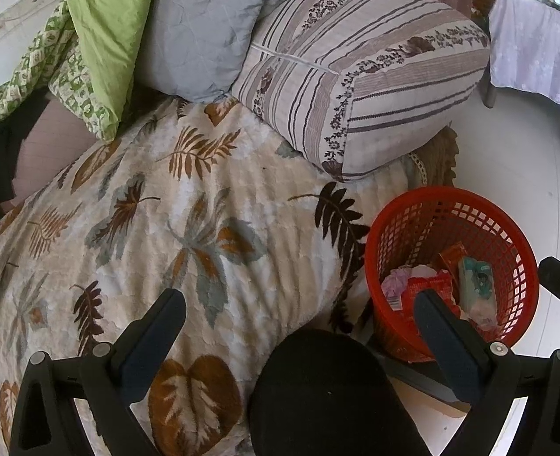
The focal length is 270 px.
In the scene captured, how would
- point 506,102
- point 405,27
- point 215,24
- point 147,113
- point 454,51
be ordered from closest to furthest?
point 454,51 < point 405,27 < point 215,24 < point 147,113 < point 506,102

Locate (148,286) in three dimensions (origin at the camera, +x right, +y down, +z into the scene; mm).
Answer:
(-147, 66, 272)

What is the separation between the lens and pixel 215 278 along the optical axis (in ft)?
0.893

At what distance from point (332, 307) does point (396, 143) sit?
0.206m

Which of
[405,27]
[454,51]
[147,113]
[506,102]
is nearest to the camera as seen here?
[454,51]

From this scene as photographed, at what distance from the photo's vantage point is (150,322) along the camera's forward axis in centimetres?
8.3

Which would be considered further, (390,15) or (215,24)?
(215,24)

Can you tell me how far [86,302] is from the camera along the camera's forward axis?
0.270 m

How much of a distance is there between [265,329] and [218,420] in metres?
0.110

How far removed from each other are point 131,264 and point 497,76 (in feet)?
5.701

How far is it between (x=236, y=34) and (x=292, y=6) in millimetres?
127

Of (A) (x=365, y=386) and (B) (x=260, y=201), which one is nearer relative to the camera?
(A) (x=365, y=386)

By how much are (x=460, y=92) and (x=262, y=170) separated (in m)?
0.290

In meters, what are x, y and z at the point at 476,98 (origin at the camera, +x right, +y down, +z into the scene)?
(1.190, -0.777, 1.181)

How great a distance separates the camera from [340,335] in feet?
0.939

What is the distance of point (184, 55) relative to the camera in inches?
18.83

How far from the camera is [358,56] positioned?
264 mm

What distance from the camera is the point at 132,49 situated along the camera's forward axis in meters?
0.419

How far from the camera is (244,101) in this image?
518 mm

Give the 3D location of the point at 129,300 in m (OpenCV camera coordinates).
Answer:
(-0.170, 0.083, 0.261)

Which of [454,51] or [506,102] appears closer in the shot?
[454,51]

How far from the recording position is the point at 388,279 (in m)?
0.283

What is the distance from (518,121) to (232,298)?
1747mm
